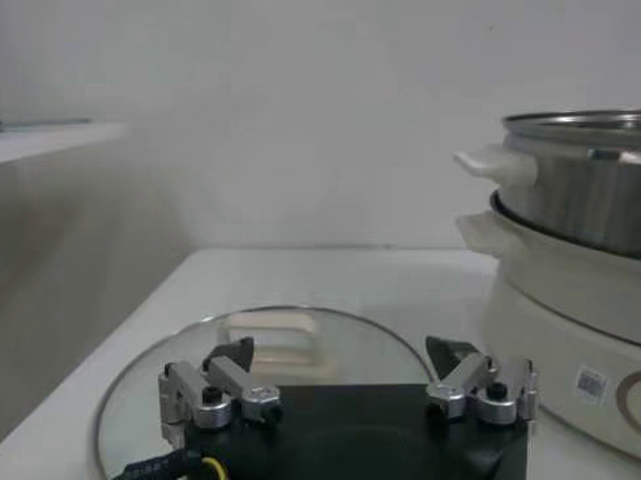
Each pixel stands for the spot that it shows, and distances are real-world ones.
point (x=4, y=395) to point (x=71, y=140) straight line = 0.68 metres
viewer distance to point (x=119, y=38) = 0.63 metres
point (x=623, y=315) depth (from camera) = 0.27 metres
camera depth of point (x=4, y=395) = 0.85 metres
